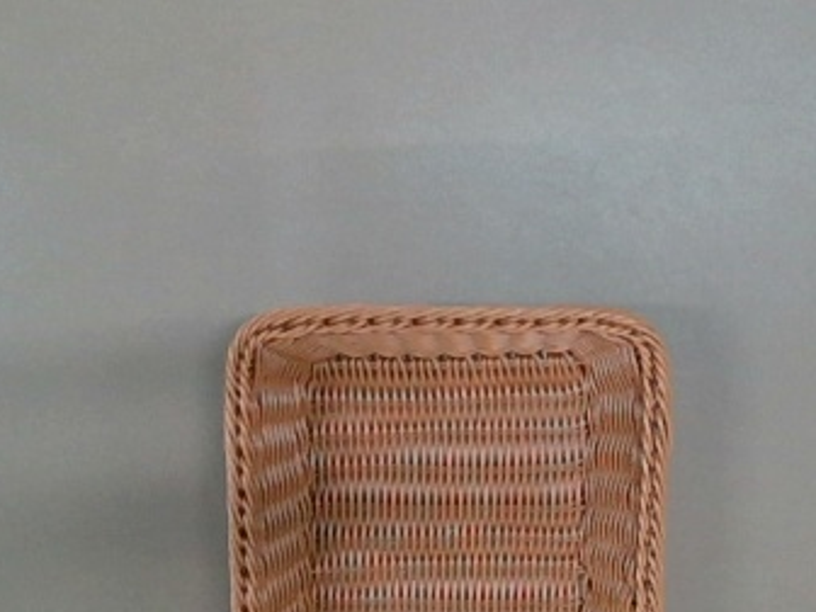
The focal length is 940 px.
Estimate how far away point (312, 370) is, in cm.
55.8
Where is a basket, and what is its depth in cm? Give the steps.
Position in the image: (445, 469)
Edges: (234, 595), (659, 595)
Span in pixels = 659 - 234 = 425 px
True span ≈ 23.7 cm
Distance from the camera = focal length · true span / span in pixels = 940 · 23.7 / 425 = 52.4 cm
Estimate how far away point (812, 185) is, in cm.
56.1
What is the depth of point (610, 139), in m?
0.554
